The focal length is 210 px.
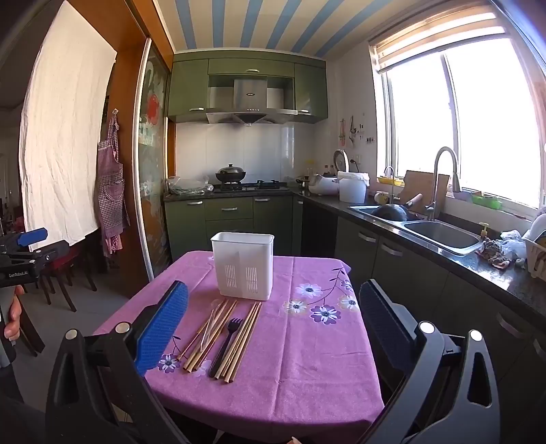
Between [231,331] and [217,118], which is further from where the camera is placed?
[217,118]

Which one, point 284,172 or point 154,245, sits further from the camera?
point 284,172

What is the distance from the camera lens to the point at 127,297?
1510mm

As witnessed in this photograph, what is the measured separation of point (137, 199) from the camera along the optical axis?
1.264 meters

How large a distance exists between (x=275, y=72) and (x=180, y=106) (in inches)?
43.05

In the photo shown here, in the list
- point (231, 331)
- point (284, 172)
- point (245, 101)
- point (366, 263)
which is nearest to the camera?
point (231, 331)

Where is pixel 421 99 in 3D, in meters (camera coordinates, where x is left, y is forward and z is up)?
(-1.151, 1.072, 0.961)

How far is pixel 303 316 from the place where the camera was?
449mm

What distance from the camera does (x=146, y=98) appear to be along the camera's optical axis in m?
1.264

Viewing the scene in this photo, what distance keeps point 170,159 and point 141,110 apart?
904 mm

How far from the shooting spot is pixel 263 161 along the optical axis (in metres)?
2.507

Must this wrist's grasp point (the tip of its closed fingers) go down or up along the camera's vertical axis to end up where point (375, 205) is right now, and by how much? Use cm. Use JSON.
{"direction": "up", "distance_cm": 17.2}

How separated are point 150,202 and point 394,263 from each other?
68.85 inches

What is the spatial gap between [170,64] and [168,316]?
248.8 cm

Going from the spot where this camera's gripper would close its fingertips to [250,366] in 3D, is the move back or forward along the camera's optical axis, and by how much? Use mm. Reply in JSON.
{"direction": "forward", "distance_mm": 180}

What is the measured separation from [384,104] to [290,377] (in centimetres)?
201.3

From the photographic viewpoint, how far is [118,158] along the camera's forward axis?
3.878 feet

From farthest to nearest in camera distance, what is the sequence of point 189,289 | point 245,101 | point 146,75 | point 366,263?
1. point 245,101
2. point 146,75
3. point 366,263
4. point 189,289

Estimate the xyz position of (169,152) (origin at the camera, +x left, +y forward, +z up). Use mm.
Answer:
(1136, 2053, 808)

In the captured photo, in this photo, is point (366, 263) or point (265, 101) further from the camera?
point (265, 101)

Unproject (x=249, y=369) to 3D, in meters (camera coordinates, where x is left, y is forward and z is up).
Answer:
(0.037, 0.305, -0.251)

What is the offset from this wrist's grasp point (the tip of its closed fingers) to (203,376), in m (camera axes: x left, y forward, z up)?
(0.117, 0.150, -0.222)

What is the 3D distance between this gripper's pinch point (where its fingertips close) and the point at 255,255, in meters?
0.347

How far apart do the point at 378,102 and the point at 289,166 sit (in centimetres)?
139.4

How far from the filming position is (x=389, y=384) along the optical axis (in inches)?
24.18

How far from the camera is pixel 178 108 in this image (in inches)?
70.02

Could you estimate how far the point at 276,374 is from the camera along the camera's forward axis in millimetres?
292
